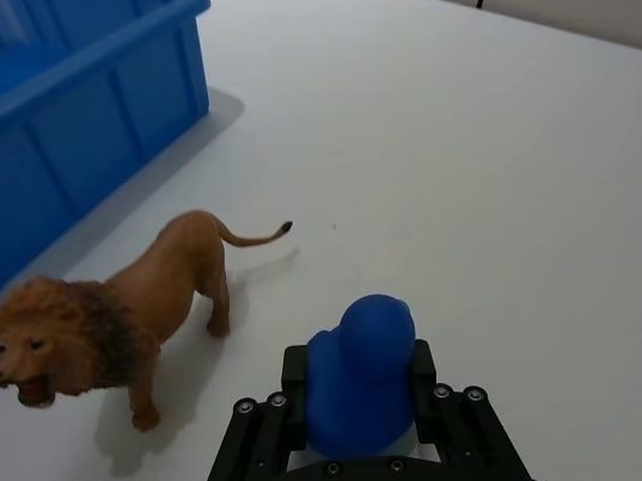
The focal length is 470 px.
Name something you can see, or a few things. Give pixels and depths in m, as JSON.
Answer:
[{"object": "blue box", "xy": [72, 96], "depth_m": 0.200}, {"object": "brown lion doll", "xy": [108, 327], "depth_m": 0.135}, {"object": "small blue doll", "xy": [364, 365], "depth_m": 0.150}]

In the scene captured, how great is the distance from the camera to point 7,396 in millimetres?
179

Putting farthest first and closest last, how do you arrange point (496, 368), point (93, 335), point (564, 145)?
point (564, 145), point (496, 368), point (93, 335)

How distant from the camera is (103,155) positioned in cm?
23.2

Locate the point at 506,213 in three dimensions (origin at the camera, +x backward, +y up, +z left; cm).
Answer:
(-24.6, 1.5, -9.9)

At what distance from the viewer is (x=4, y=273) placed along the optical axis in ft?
0.68

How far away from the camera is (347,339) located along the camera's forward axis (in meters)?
0.15

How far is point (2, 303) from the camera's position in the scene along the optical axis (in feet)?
0.41

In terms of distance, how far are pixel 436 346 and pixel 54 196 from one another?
18.1 cm

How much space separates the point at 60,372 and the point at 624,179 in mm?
292

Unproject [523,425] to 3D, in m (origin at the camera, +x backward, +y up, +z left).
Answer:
(-0.174, -0.070, -0.077)

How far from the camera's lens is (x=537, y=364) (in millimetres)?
190

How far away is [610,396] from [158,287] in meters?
0.18

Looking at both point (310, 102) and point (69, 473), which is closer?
point (69, 473)

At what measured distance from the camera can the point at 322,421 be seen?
15.2 cm

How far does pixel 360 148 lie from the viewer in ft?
0.91

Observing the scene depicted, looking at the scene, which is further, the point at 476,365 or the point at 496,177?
the point at 496,177

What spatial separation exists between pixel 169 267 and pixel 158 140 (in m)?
0.13
